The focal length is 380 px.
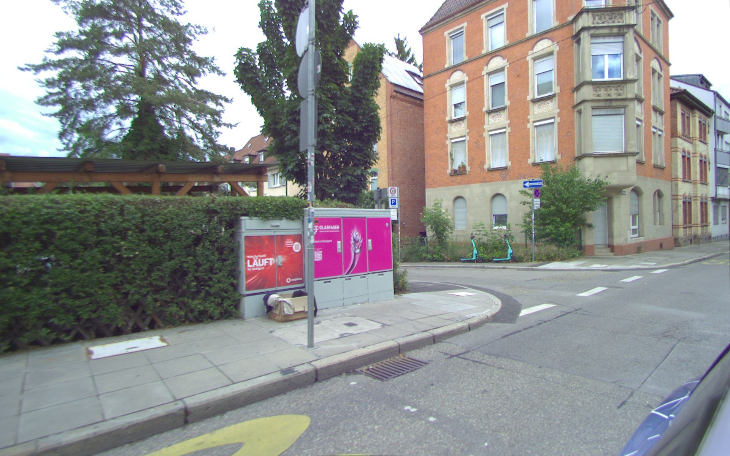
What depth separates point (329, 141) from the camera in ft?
28.7

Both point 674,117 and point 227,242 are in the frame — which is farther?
point 674,117

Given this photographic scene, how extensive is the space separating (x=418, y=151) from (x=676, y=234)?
17.0 metres

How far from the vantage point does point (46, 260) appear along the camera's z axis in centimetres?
448

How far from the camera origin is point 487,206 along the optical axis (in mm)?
21511

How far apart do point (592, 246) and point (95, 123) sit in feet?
89.5

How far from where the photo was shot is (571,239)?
16.8 m

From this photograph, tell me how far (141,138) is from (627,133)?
26.3 meters

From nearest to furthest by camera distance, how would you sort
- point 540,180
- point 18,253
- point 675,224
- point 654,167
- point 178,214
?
point 18,253 < point 178,214 < point 540,180 < point 654,167 < point 675,224

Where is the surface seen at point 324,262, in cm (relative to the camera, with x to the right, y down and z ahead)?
(-62, 65, 663)

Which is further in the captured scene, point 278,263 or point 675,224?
point 675,224

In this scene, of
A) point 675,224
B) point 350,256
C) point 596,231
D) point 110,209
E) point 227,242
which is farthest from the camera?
point 675,224

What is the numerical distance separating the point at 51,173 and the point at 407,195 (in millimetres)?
23924

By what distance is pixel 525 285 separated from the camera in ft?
33.0

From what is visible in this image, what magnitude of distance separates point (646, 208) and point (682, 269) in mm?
9169

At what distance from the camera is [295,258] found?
21.2ft

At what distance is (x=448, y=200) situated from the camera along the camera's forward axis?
923 inches

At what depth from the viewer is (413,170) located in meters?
28.5

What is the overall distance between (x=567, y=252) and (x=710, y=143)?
23.9m

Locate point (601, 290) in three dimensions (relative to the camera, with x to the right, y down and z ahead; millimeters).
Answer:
(5559, 1487, 8705)

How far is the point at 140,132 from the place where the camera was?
23.5m

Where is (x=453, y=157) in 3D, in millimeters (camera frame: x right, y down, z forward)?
(5760, -3884, 23192)
